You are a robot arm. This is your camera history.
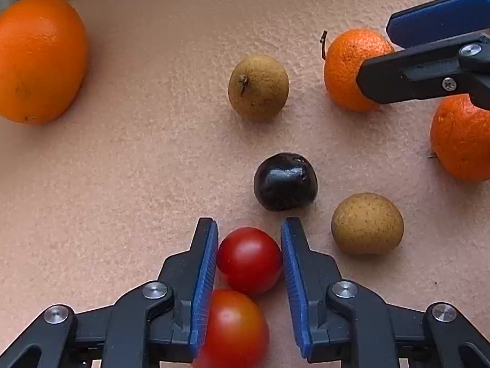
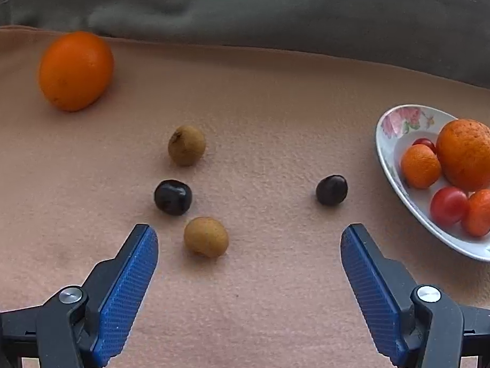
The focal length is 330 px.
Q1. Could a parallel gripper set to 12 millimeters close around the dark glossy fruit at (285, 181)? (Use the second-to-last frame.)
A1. no

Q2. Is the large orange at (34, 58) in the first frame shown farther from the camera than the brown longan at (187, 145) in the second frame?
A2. no

